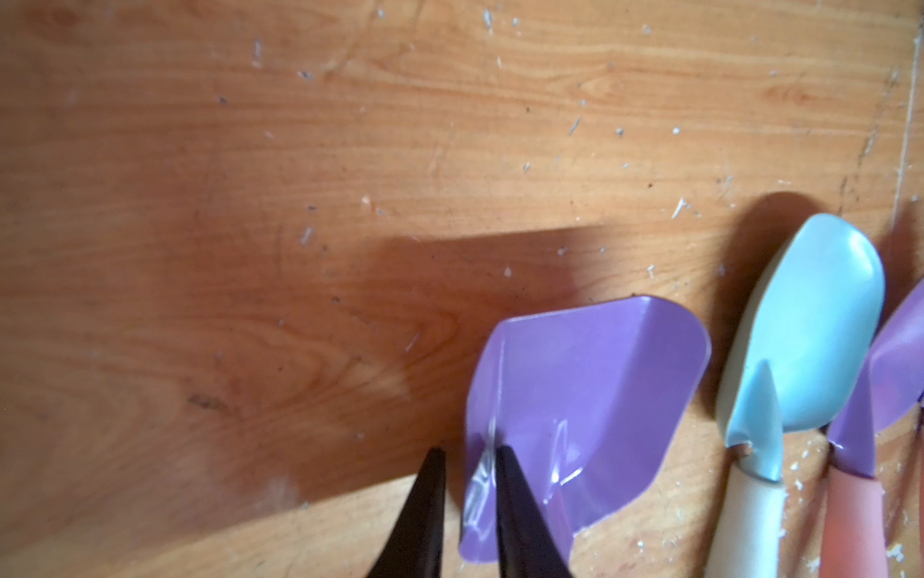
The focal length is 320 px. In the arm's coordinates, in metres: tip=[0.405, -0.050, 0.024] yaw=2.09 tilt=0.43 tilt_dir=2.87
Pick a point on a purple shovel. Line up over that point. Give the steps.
Purple shovel: at (585, 382)
Going straight down, the gripper lands at: (468, 462)
Gap right in the image ≈ 0.043 m
Gap up in the image ≈ 0.015 m
Image right, in the arm's axes = (cos(yaw), sin(yaw)) = (cos(2.09), sin(2.09)) = (-0.496, 0.868)
Image up, in the arm's axes = (-sin(yaw), cos(yaw)) = (-0.868, -0.496)
Move = gap right × image right + gap up × image up = 0.043 × (-0.496, 0.868) + 0.015 × (-0.868, -0.496) = (-0.034, 0.030) m
New position = tip + move = (0.405, -0.050) + (-0.034, 0.030) = (0.371, -0.020) m
Distance to move = √((-0.034)² + 0.030²) = 0.045 m
Lined up before moving (within 0.02 m)? 0.045 ≥ 0.02, so no
